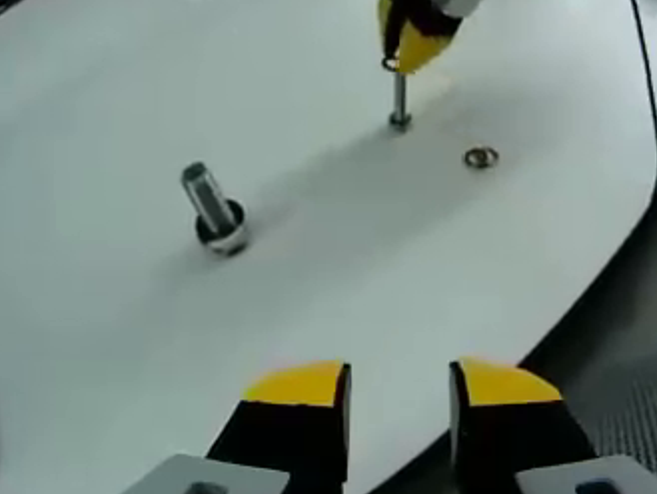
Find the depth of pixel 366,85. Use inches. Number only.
14.3
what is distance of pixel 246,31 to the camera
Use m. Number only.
0.444
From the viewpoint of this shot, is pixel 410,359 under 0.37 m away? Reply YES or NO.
YES.
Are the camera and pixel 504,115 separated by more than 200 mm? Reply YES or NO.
YES.
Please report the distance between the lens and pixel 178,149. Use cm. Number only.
35.0
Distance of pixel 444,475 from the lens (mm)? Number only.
200
